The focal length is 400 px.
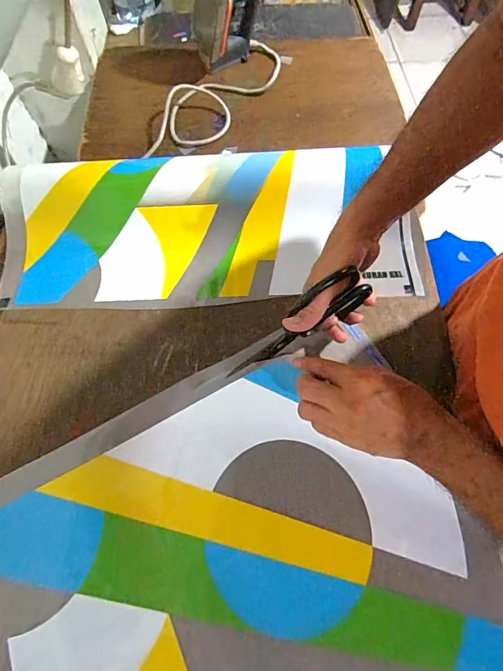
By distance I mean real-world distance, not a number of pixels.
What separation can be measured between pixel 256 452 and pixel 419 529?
183 mm

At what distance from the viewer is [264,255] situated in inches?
22.38

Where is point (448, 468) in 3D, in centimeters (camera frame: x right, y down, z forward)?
(16.6, 10.6, 35.9)

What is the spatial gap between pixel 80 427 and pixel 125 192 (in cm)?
33.2

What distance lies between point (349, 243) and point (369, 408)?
6.15 inches

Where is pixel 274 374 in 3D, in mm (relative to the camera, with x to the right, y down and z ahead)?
(26, 38, 467)

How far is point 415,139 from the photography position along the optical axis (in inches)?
14.30

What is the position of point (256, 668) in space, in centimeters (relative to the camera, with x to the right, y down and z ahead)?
(0.4, 29.6, 41.0)

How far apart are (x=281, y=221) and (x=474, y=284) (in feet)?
0.869

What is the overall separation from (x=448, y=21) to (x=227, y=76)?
7.076 feet

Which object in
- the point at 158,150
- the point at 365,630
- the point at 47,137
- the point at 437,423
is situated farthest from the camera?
the point at 47,137

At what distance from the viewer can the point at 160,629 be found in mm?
424

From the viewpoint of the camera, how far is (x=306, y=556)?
440 millimetres

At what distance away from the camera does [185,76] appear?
0.735 m

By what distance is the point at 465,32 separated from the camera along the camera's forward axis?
2.077 metres

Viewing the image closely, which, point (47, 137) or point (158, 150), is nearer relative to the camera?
point (158, 150)

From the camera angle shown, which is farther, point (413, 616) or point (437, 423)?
point (413, 616)

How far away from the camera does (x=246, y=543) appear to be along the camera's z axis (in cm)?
44.5

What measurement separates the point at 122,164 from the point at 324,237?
1.044 feet

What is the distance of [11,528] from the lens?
0.462 m

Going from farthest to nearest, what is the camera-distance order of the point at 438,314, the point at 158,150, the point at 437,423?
the point at 158,150
the point at 438,314
the point at 437,423

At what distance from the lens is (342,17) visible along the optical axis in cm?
79.5
